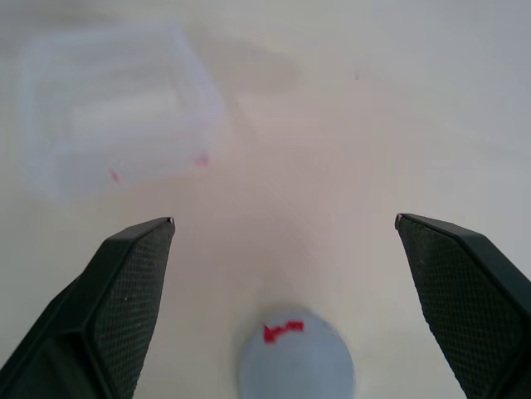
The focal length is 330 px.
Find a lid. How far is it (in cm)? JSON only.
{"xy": [295, 362], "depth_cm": 13.8}
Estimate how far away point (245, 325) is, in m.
0.147
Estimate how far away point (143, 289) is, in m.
0.077
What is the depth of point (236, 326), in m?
0.147
